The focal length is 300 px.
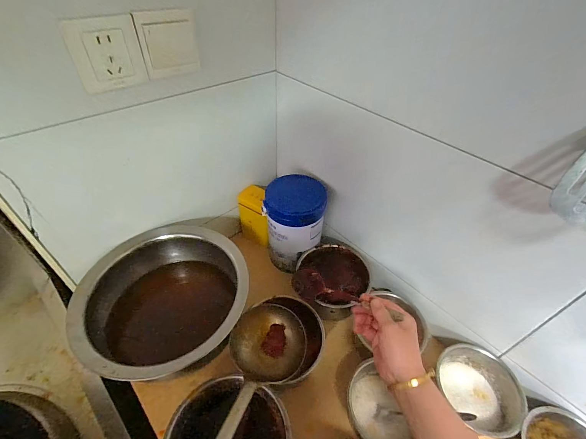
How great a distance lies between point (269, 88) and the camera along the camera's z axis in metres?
0.631

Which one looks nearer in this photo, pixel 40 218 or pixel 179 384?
pixel 40 218

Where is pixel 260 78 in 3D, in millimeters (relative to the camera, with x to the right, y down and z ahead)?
(-67, -292, 614)

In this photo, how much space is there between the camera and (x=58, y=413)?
21.73 inches

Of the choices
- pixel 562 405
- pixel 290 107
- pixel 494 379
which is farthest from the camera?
pixel 290 107

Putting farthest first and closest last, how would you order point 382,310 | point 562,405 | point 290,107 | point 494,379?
point 290,107 > point 494,379 > point 562,405 > point 382,310

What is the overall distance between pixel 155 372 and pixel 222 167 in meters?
0.421

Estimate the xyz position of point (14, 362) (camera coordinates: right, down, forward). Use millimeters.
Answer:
(-589, 303, 627)

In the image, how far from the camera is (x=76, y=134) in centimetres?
47.6

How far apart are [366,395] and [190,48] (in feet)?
2.163

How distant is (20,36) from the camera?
426mm

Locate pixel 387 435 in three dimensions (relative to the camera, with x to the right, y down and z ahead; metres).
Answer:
(0.155, 0.354, 0.485)

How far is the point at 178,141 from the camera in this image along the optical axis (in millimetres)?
600

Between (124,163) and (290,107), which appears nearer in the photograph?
(124,163)

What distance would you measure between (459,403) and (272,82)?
70.6 centimetres

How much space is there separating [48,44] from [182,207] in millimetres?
343

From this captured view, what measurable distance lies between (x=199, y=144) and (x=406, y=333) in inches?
20.54

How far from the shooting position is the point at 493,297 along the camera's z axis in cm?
49.4

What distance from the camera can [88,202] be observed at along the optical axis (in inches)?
20.79

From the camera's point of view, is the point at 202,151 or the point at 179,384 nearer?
the point at 179,384

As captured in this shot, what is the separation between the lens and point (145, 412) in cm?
51.9

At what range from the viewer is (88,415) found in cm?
56.4

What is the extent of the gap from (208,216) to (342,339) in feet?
1.317
